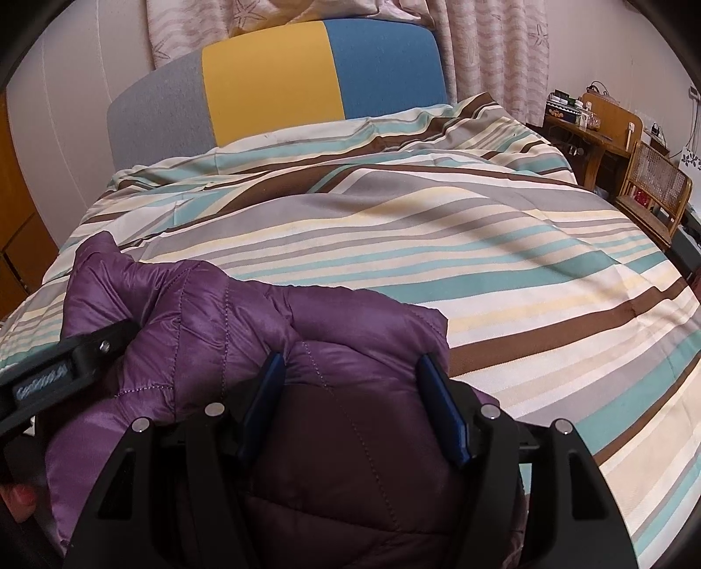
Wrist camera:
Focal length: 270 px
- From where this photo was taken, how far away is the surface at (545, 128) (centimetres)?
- The camera is 89.4cm from the surface at (545, 128).
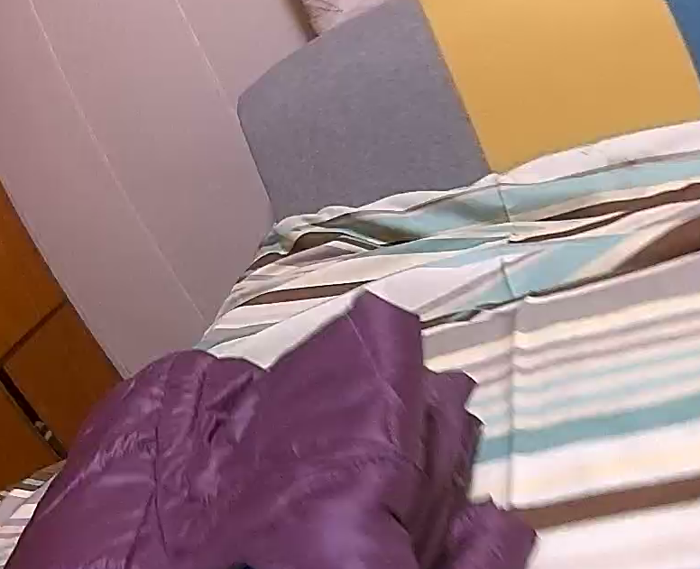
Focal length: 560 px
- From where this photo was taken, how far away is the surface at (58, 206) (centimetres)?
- The camera is 151.0cm from the surface at (58, 206).
